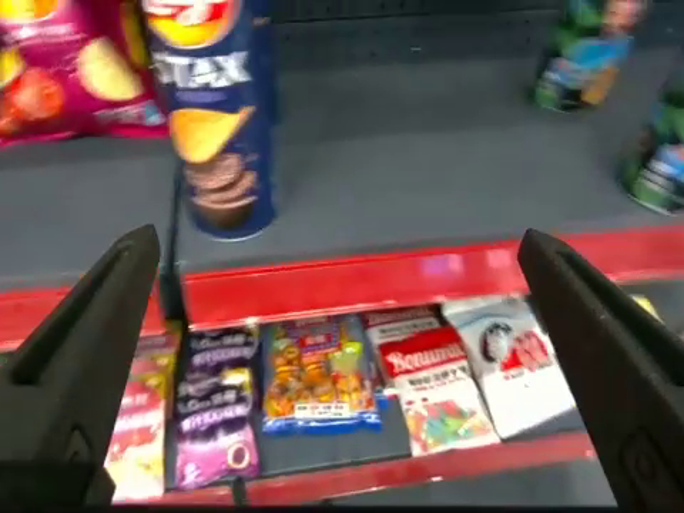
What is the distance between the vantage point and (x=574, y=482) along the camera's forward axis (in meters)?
1.021

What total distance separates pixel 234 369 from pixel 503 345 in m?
0.408

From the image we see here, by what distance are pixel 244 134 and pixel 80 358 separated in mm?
202

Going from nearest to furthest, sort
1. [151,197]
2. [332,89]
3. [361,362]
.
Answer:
[151,197] < [332,89] < [361,362]

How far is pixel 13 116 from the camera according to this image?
1.262 feet

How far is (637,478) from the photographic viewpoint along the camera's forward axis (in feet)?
0.275

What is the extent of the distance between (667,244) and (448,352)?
38.7 centimetres

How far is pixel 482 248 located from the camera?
0.326m

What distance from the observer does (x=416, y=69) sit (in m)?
0.533

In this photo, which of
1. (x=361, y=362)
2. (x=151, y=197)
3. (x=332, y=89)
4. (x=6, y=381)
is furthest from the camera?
(x=361, y=362)

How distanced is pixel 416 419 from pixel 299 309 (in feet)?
1.332

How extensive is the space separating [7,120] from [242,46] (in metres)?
0.293

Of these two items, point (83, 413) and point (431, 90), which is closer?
point (83, 413)

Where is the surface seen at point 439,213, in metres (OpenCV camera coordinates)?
(0.072, -0.031, 0.345)

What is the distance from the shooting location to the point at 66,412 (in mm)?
71

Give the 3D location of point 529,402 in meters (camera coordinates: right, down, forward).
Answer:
(0.271, 0.212, 0.682)

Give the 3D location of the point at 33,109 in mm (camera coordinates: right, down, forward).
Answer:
(-266, -127, 381)

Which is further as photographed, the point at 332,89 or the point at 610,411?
the point at 332,89

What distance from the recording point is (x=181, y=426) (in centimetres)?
62.6

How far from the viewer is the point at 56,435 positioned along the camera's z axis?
0.221 ft

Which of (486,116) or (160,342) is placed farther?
(160,342)

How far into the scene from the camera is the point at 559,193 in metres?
0.366
